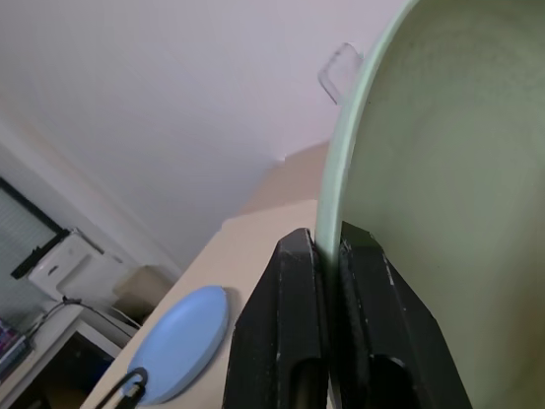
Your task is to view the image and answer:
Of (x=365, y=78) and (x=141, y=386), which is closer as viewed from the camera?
(x=365, y=78)

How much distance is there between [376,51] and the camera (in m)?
0.084

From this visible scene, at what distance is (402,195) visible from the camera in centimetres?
12.2

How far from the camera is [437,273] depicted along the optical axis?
13.0 cm

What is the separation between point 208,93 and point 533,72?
80.9 cm

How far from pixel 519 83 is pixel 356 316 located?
0.136 m

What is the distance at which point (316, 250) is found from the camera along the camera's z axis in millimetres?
81

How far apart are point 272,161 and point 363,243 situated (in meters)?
0.874

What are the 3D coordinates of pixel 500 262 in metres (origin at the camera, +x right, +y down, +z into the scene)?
(0.089, 0.023, 0.149)

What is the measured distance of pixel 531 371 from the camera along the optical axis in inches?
5.64

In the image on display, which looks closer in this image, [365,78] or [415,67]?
[365,78]

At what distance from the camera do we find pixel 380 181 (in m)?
0.116

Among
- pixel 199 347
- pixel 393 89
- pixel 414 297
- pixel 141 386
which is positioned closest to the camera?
pixel 414 297

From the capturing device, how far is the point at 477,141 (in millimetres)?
144

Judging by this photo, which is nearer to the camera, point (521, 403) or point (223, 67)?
point (521, 403)

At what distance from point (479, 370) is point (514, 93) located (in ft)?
0.349

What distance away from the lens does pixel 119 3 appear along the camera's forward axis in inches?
33.22

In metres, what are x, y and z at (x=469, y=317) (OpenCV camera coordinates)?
(0.072, 0.041, 0.138)

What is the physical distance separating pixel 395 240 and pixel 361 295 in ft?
0.187

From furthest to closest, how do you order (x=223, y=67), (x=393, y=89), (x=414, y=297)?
(x=223, y=67)
(x=393, y=89)
(x=414, y=297)

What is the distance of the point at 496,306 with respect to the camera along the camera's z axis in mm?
146

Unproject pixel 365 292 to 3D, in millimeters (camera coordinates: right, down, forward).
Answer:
(16, 15, 67)

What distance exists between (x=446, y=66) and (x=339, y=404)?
0.111 metres
